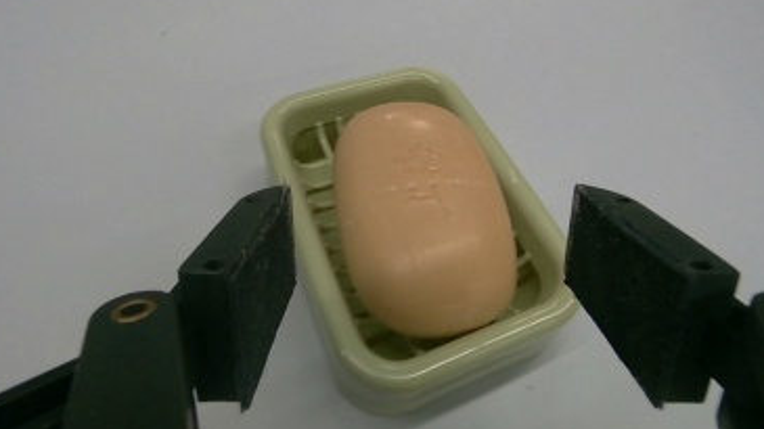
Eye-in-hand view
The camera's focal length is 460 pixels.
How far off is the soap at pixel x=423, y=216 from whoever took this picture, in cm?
14.3

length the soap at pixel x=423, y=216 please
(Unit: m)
0.085

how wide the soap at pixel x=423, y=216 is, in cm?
5.6

